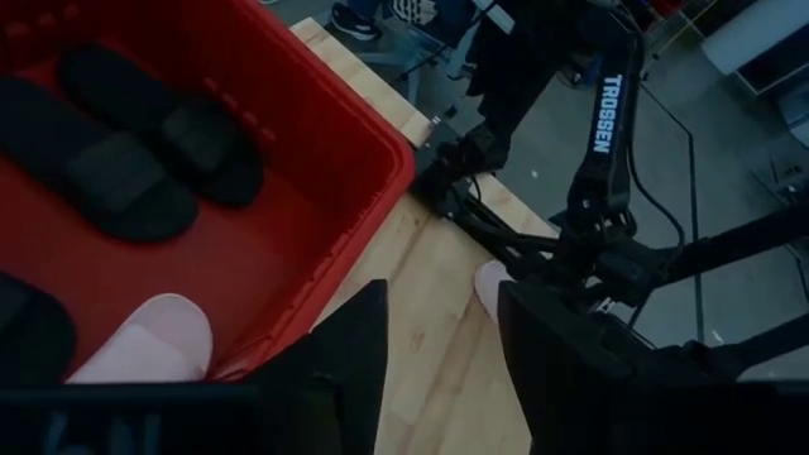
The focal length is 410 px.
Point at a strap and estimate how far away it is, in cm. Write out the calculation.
Location: (114, 171)
Edges: (84, 196), (144, 147)
Size in the image = √((144 − 84)² + (196 − 147)²) = 77 px
True size ≈ 7.9 cm
Distance = focal length × true size / size in the image = 410 × 7.9 / 77 = 42.1 cm
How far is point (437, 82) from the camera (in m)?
2.419
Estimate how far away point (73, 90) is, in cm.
47.5
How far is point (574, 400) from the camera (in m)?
0.068
